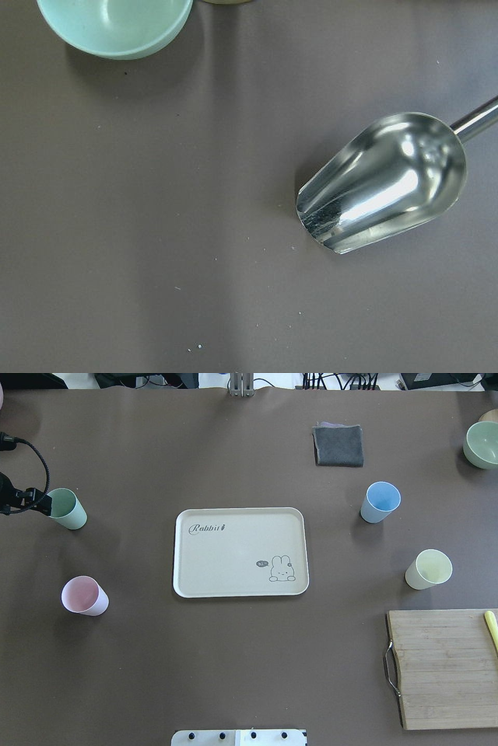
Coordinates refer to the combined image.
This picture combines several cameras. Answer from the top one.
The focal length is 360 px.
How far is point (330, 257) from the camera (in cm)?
34.7
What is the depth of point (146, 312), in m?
0.35
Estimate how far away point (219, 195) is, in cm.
34.9
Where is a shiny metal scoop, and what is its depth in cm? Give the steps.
Position in the image: (383, 181)
Opposite edges: (382, 118), (425, 221)
Span in pixels = √((425 - 382)² + (221 - 118)²) = 112 px
Physical span ≈ 10.0 cm
Depth = focal length · physical span / span in pixels = 360 · 10.0 / 112 = 32.1 cm
